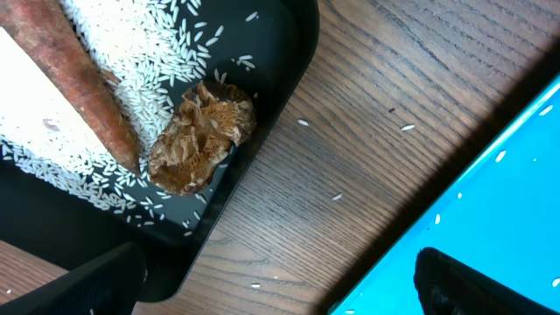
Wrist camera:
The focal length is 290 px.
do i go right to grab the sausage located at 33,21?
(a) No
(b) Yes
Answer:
a
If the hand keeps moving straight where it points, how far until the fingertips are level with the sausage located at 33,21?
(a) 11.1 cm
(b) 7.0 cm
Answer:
b
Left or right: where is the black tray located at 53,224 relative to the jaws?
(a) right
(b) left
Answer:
b
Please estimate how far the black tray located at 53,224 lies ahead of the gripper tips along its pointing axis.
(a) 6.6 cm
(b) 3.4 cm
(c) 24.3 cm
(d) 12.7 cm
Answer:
a
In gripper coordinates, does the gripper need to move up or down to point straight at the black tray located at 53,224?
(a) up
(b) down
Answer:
b
